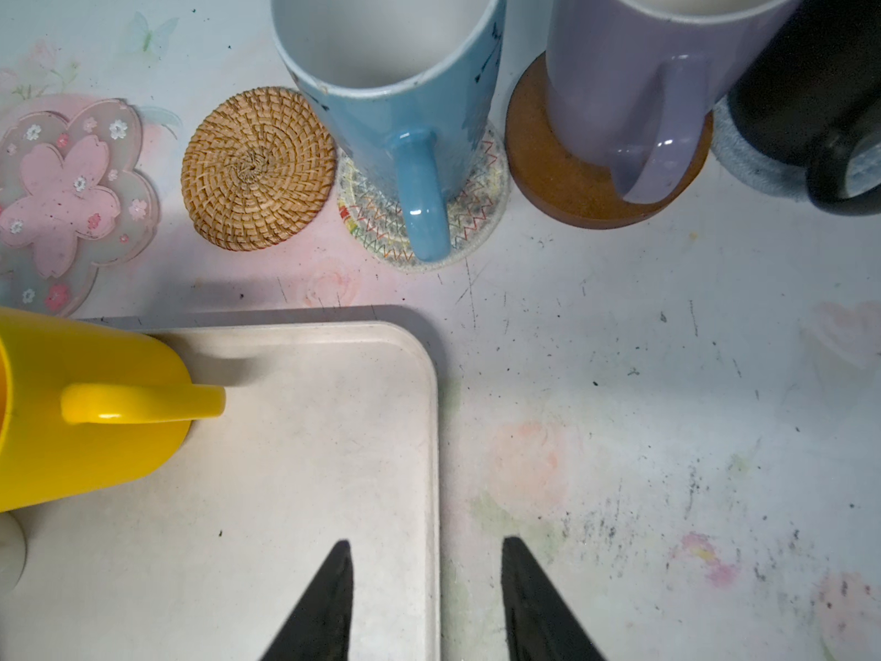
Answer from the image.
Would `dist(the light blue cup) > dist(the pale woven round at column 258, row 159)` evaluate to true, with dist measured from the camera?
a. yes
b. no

b

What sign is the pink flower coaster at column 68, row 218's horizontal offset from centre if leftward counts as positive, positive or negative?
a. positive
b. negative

a

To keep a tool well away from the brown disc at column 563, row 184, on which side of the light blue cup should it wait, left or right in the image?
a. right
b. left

b

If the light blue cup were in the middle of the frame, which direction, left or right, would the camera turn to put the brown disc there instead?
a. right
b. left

a

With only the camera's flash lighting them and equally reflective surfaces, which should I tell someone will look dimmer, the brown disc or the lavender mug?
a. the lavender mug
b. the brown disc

b

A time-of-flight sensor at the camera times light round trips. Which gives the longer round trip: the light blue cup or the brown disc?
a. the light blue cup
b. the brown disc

b

